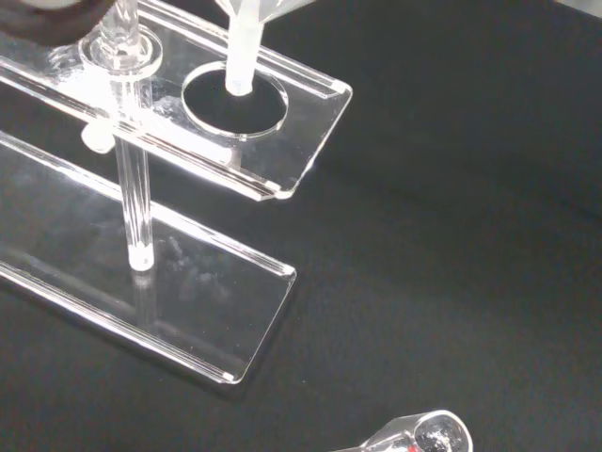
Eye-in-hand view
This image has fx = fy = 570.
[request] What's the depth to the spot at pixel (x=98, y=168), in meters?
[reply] About 0.441 m
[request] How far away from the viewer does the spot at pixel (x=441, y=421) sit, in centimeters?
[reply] About 35.7 cm
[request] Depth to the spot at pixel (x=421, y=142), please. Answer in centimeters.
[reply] About 52.2 cm
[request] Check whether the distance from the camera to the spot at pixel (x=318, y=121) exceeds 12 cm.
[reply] Yep
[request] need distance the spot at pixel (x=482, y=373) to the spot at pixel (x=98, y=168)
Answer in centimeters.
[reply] About 31.9 cm
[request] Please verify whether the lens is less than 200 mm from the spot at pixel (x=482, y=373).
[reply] Nope
